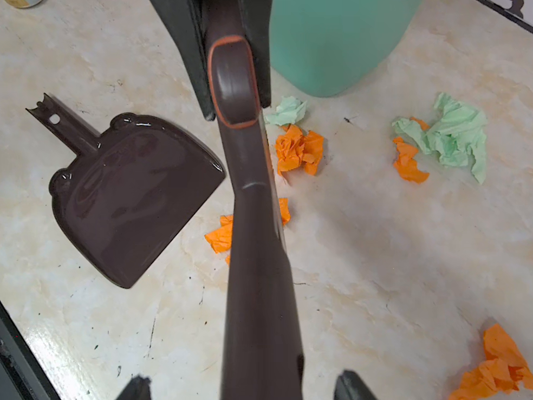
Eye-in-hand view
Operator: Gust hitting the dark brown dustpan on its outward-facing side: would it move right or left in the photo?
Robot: Right.
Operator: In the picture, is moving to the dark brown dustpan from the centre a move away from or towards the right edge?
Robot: Away from.
